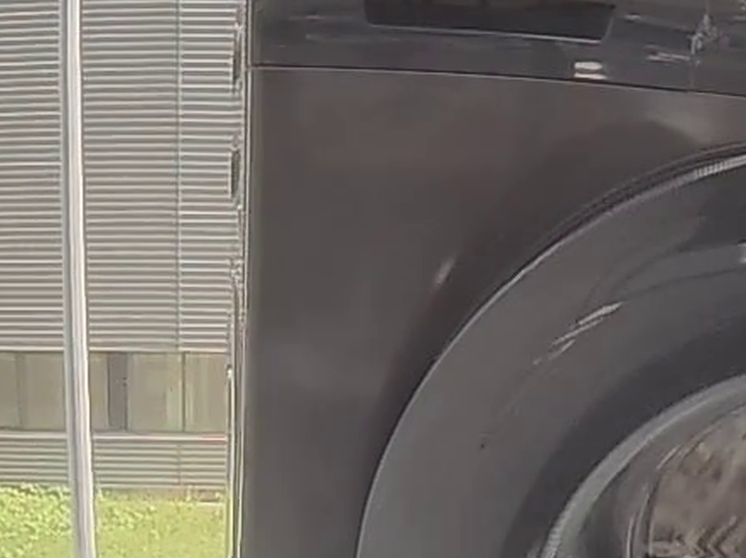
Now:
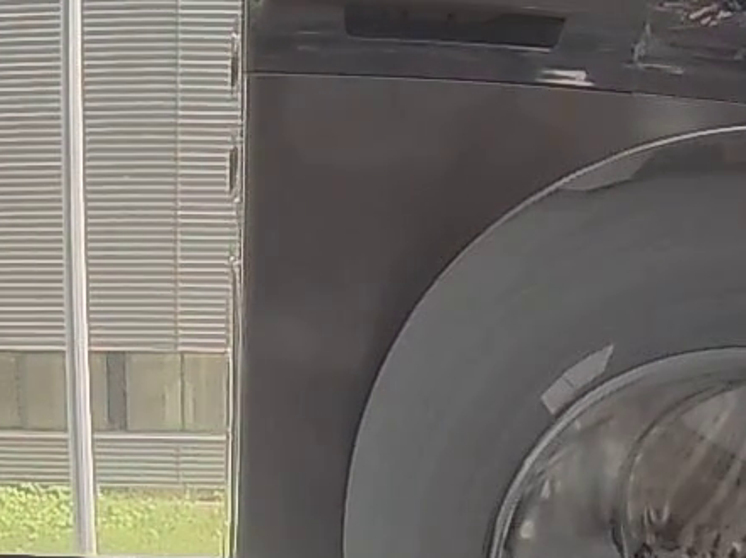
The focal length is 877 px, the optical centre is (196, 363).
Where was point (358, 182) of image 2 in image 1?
[379, 189]
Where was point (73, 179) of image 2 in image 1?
[71, 179]
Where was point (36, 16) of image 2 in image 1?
[32, 15]
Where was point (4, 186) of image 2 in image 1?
[0, 186]
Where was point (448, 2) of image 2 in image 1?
out of view
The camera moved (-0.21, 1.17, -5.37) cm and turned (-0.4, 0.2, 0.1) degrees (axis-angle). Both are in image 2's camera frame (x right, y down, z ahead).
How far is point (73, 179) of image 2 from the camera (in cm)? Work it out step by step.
Match in image 1: (71, 179)
Lens distortion: small
Without the rotation = (71, 179) rotated by (0.4, -0.2, -0.1) degrees = (67, 173)
Shift in x = 67 - 73 = -6 px, too small to triangulate
Depth: about 111.7 cm
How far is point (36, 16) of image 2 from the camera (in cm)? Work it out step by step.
Match in image 1: (32, 15)
Lens distortion: too large to triangulate
Depth: about 106.9 cm
